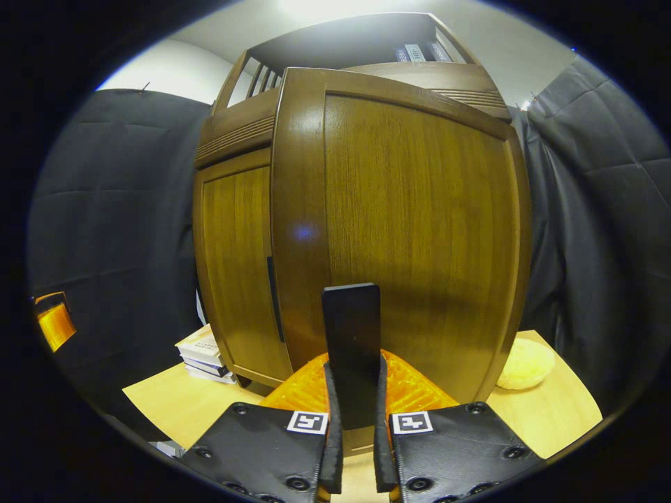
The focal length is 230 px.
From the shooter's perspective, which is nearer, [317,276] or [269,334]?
[317,276]

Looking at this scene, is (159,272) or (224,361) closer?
(224,361)

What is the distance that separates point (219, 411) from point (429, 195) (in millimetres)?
628

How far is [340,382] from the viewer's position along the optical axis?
0.107 m

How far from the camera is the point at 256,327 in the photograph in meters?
0.363

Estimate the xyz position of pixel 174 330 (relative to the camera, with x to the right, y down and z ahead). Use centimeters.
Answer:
(-81.8, 41.2, 87.5)

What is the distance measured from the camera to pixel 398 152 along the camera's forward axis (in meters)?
0.157

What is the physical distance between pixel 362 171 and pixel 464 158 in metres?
0.085

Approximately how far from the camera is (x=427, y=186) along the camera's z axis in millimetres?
160

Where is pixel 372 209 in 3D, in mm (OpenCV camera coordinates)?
(26, -35, 164)

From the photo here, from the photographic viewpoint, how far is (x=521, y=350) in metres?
0.367

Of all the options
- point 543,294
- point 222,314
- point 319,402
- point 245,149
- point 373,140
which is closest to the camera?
point 319,402

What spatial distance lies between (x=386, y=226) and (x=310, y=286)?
74 mm

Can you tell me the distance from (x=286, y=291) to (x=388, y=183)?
0.116 meters

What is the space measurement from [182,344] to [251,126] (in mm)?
626

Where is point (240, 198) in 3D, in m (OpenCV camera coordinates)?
(-0.150, -0.098, 0.335)

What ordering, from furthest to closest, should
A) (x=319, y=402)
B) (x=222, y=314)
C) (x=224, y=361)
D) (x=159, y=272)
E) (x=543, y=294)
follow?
1. (x=159, y=272)
2. (x=543, y=294)
3. (x=224, y=361)
4. (x=222, y=314)
5. (x=319, y=402)

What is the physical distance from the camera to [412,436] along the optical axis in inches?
1.83

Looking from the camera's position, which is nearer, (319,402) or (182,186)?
(319,402)

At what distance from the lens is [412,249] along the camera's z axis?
16.6 cm

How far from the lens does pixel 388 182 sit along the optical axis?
16.1cm

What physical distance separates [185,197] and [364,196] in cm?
105.6

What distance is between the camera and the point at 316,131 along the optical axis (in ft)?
0.493
